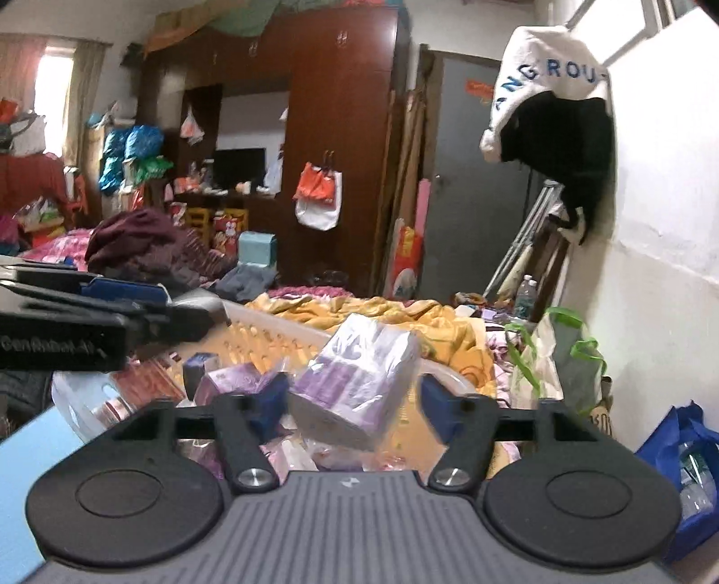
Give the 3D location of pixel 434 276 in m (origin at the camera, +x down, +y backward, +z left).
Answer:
(-0.187, -2.627, -0.627)

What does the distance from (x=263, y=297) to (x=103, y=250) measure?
71.3 centimetres

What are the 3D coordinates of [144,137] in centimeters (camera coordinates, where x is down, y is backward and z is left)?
(-148.4, -235.8, 194.1)

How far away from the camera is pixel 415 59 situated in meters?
2.266

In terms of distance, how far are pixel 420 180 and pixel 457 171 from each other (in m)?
0.317

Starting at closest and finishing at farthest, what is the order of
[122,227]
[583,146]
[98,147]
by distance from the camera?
[583,146]
[122,227]
[98,147]

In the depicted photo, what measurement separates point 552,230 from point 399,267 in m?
1.304

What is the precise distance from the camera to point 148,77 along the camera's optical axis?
7.965 feet

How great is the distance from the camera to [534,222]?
5.107 ft

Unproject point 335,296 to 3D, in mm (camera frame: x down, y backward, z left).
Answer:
(-13, -1353, 80)

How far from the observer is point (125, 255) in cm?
108.1

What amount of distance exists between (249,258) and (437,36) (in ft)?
8.175

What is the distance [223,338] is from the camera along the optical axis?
1.041 feet

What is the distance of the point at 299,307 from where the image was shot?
122.5cm

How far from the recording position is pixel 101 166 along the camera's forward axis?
2442 mm

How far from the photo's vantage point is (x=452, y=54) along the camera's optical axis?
7.004ft

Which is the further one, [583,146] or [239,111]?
[239,111]

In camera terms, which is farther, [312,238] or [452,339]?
[312,238]

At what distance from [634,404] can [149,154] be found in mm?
3602

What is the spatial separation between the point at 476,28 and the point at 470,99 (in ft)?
2.688

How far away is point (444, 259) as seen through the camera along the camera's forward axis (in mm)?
2573

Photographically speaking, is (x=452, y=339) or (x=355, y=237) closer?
(x=452, y=339)

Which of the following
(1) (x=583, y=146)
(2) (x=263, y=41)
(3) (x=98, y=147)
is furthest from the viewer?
(3) (x=98, y=147)
